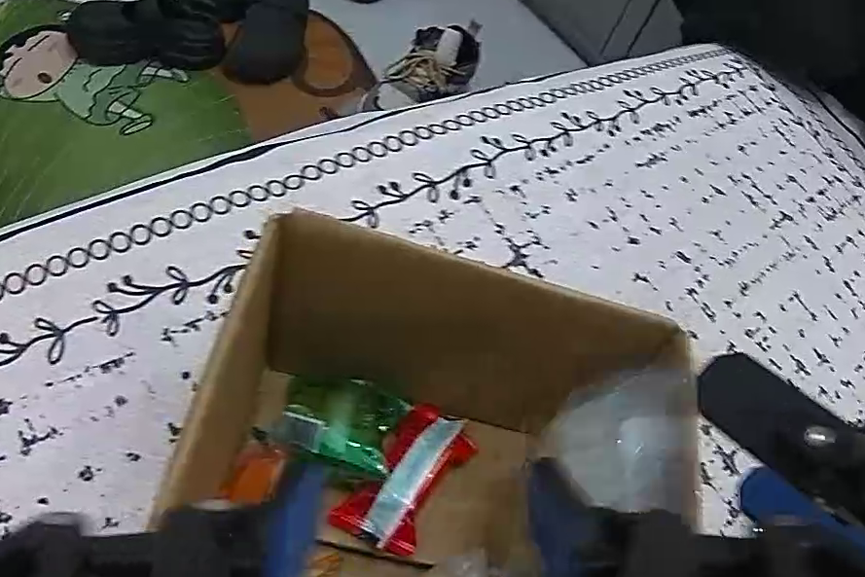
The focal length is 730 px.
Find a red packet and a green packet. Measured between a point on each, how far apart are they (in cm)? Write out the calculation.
Red packet: at (429, 441), depth: about 27.4 cm
Green packet: at (342, 423), depth: about 26.1 cm
Difference in the image plane: about 3.3 cm
Depth difference = 27.4 - 26.1 = 1.3 cm
Straight-line distance = sqrt(difference in the image plane^2 + depth difference^2) = sqrt(3.3^2 + 1.3^2) = 3.5 cm
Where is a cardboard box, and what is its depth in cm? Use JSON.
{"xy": [472, 340], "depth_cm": 26.6}
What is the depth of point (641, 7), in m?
1.257
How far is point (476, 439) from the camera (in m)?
0.302
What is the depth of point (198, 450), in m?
0.194
